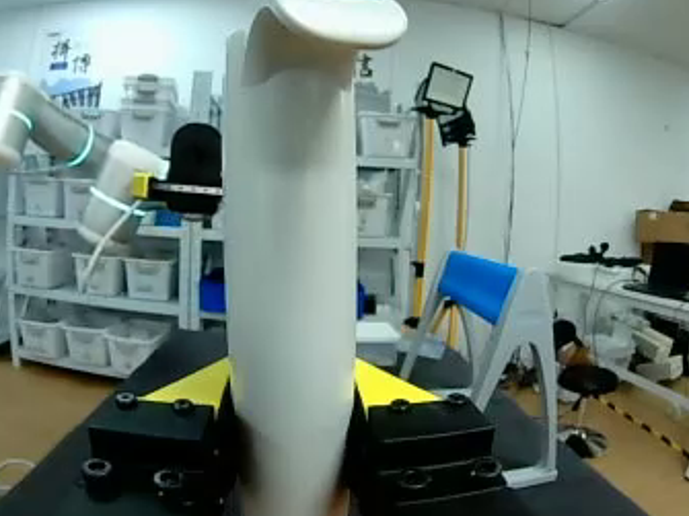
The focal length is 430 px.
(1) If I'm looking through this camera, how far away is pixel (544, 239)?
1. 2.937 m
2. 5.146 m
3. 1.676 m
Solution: 1. 2.937 m
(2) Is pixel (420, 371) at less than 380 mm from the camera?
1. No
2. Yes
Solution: 1. No
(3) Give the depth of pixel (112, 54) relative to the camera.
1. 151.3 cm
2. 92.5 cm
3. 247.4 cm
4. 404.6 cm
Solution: 3. 247.4 cm
